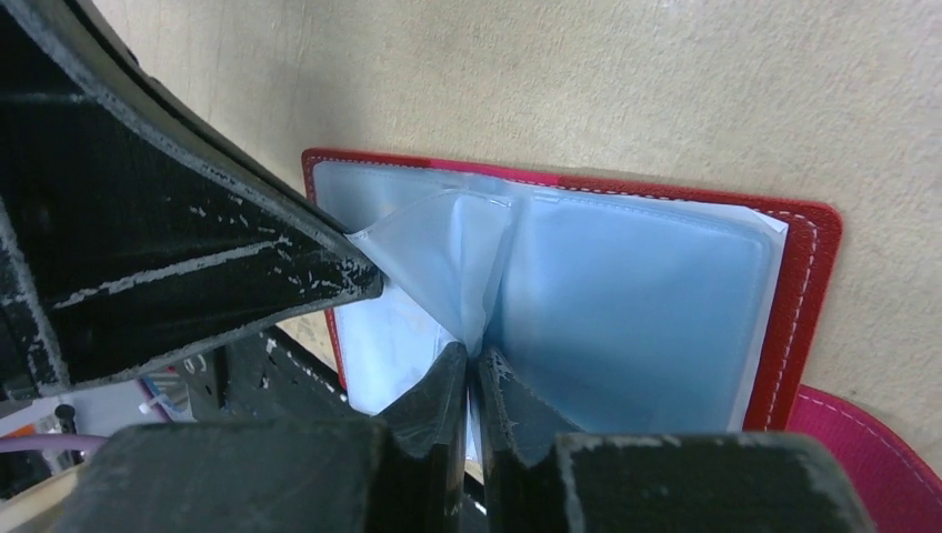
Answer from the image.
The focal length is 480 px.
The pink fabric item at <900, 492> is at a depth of 9.8cm.
